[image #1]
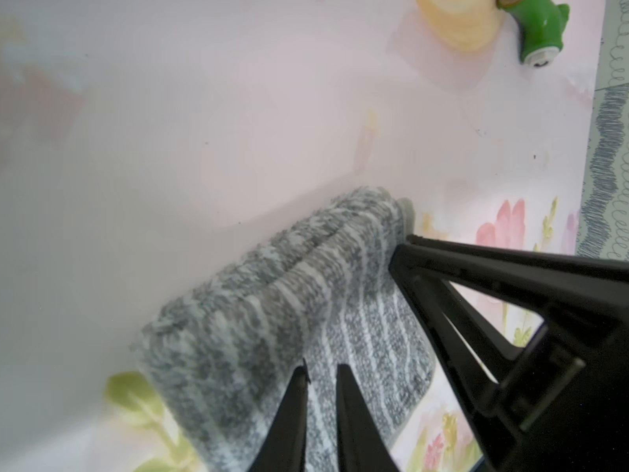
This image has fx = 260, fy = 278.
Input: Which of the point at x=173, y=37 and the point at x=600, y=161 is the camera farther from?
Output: The point at x=600, y=161
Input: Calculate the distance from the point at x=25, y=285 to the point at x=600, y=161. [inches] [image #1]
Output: Roughly 25.4 inches
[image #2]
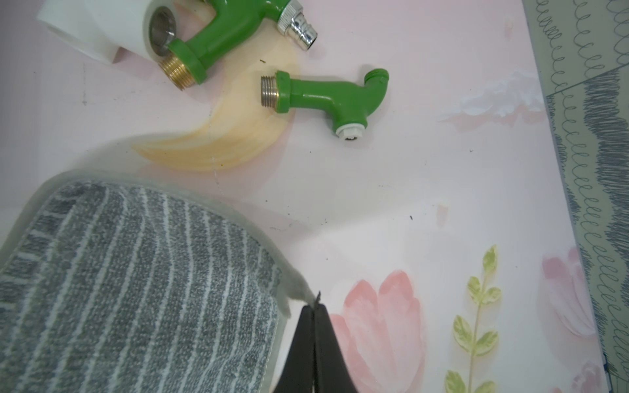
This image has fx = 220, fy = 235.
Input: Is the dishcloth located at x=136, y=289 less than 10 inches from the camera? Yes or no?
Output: Yes
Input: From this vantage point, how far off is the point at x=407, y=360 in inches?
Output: Roughly 7.5 inches
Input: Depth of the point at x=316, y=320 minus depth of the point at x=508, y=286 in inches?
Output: Roughly -5.4 inches
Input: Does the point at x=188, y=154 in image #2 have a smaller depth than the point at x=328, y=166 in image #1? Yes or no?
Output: No
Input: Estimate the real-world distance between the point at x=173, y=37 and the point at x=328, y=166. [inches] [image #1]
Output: Roughly 2.7 inches
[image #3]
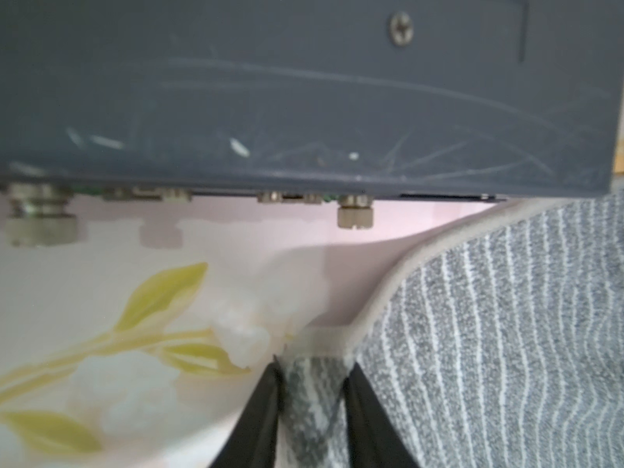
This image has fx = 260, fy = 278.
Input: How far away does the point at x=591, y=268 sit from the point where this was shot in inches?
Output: Roughly 5.4 inches
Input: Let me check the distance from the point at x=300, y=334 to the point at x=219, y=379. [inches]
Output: Roughly 1.2 inches
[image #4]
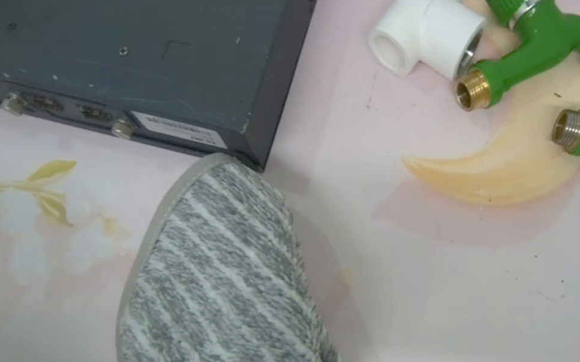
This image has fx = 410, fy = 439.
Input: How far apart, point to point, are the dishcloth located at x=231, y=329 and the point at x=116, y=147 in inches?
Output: Roughly 6.4 inches
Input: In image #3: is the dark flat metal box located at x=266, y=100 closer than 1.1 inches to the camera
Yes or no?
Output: No
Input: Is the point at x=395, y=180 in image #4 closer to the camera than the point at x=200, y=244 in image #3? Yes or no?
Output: No
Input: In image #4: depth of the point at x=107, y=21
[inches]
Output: Roughly 10.9 inches
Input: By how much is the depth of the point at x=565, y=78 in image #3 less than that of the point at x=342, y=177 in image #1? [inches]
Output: 2.5 inches
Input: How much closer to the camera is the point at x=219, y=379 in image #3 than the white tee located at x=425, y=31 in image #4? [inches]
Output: 6.4 inches
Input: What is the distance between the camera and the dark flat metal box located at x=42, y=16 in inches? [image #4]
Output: Roughly 11.2 inches
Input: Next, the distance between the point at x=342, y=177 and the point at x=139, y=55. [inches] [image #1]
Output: Roughly 3.3 inches
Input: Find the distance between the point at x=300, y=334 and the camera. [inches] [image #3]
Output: Roughly 3.7 inches
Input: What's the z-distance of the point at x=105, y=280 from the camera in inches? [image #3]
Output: Roughly 2.9 inches
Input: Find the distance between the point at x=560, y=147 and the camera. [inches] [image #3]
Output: Roughly 2.5 inches
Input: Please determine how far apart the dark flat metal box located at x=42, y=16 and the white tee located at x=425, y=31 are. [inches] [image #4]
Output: Roughly 8.9 inches
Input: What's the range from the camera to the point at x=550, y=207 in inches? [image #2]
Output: Roughly 9.4 inches
